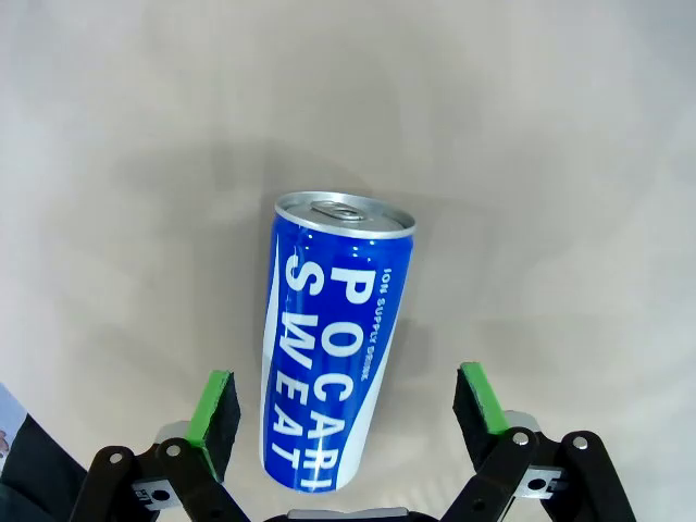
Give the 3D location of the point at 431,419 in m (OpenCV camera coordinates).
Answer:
(0.046, 0.084, 0.204)

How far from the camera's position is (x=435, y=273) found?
17.2 cm

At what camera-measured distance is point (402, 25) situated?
134mm

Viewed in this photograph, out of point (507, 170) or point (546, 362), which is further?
point (546, 362)

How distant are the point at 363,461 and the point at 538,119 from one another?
0.681 feet

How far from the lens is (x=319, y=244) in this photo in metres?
0.120

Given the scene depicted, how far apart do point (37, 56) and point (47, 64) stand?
0.039 ft

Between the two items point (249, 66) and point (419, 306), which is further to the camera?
point (419, 306)

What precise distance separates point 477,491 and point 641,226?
15.7 centimetres

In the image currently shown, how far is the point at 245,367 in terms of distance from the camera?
0.650 feet

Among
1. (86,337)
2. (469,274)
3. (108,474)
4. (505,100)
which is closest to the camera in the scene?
(108,474)

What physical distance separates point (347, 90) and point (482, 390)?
12.0cm

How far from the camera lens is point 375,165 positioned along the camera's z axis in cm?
15.6

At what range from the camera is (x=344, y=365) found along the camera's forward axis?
0.447ft

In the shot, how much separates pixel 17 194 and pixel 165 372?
14.0 centimetres

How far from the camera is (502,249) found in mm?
165

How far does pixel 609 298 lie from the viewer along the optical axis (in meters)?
0.171

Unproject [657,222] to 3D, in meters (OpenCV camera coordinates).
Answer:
(0.156, -0.023, 0.154)

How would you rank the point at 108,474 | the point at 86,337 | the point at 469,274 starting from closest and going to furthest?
the point at 108,474, the point at 469,274, the point at 86,337

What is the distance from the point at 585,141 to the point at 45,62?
26.8 cm

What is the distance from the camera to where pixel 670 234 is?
6.13 inches

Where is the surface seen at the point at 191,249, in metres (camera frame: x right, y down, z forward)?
(-0.072, -0.008, 0.174)
